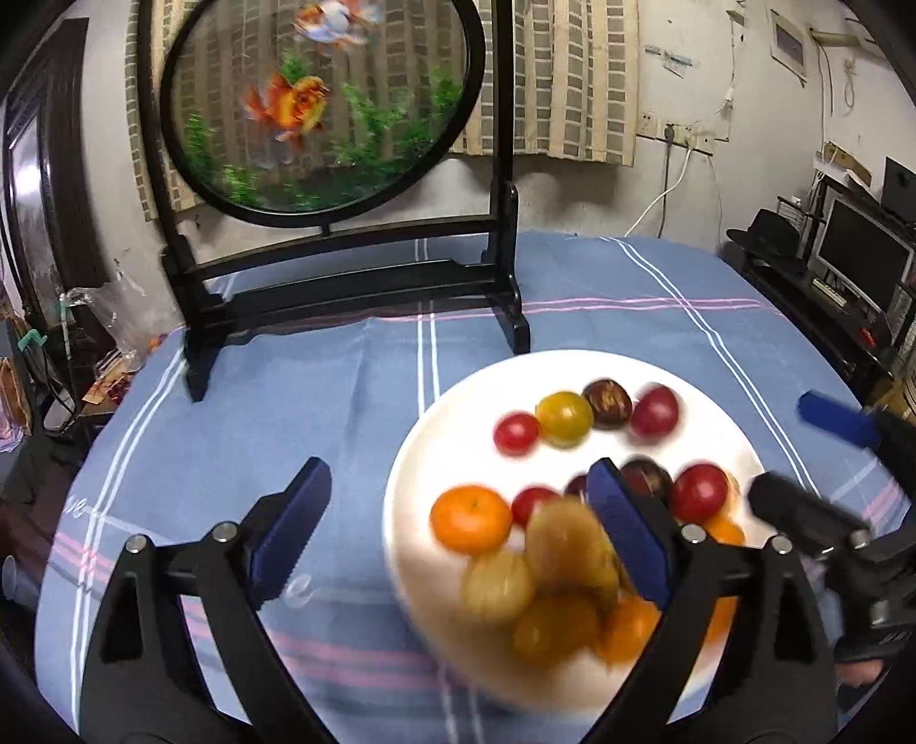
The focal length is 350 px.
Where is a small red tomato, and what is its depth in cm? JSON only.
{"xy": [516, 433], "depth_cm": 21.8}
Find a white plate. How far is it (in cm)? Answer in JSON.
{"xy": [452, 452], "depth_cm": 22.3}
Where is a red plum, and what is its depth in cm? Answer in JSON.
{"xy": [654, 409], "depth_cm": 20.4}
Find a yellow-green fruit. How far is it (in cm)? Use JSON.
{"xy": [564, 418], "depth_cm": 22.1}
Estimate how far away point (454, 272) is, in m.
0.35
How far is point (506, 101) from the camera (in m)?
0.24
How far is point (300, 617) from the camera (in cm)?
14.7
